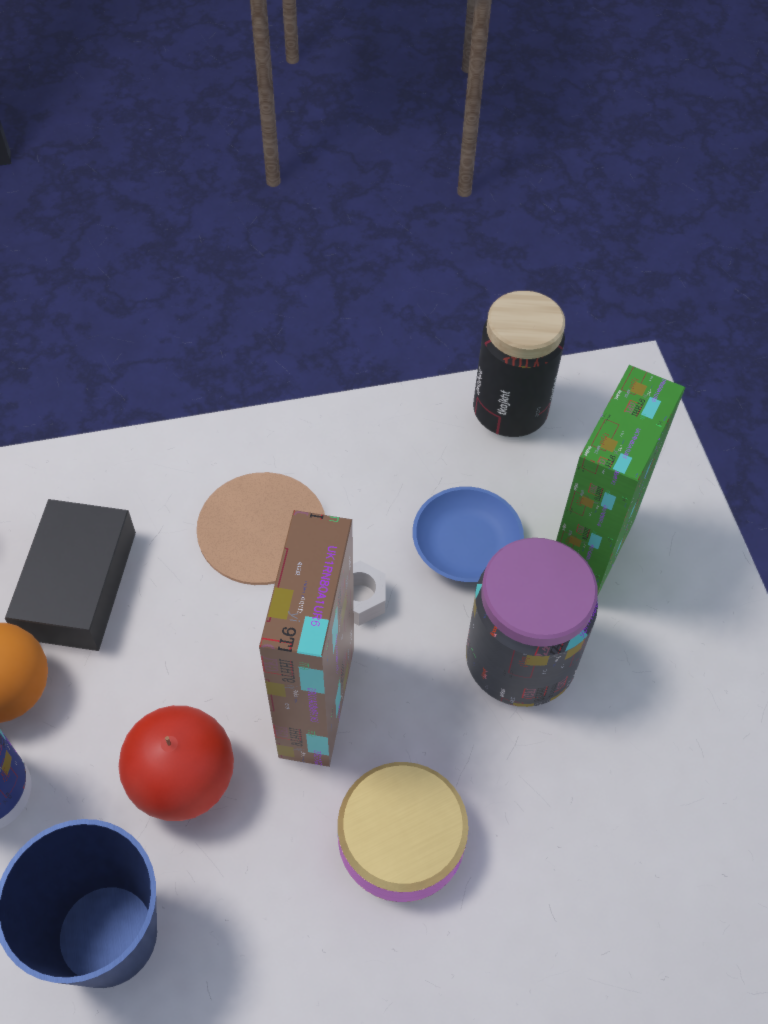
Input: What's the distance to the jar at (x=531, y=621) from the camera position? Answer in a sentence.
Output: By my estimate, the jar at (x=531, y=621) is 0.739 m from the camera.
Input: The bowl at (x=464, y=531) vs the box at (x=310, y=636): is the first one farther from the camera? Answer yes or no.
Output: Yes
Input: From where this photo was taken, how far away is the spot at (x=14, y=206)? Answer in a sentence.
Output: Relative to the camera, the spot at (x=14, y=206) sits at a depth of 2.254 m.
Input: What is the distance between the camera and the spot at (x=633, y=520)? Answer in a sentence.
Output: The spot at (x=633, y=520) lies at roughly 0.890 m from the camera.
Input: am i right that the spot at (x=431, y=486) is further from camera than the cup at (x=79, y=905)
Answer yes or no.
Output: Yes
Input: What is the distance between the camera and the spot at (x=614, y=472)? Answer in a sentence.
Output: In this image, the depth of the spot at (x=614, y=472) is roughly 0.729 m.
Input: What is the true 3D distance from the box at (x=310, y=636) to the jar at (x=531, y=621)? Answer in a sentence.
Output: A straight line from the box at (x=310, y=636) to the jar at (x=531, y=621) would be 0.160 m long.
